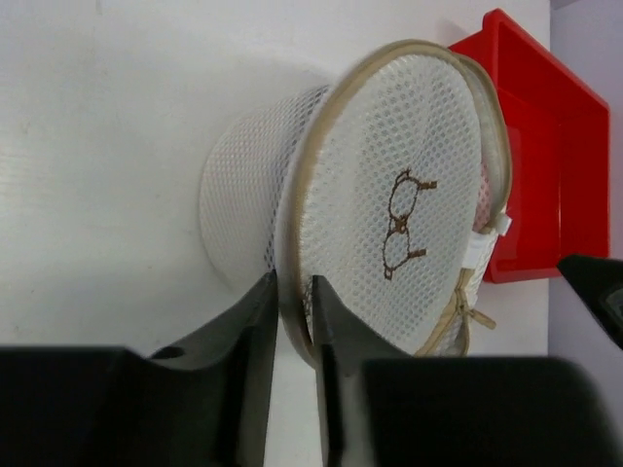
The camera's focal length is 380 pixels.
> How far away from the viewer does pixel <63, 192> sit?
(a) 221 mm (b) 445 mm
a
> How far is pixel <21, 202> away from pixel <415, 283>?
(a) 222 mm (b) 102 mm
a
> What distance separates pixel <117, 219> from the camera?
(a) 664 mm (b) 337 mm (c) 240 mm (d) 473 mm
c
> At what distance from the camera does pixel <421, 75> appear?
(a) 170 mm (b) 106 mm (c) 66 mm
a
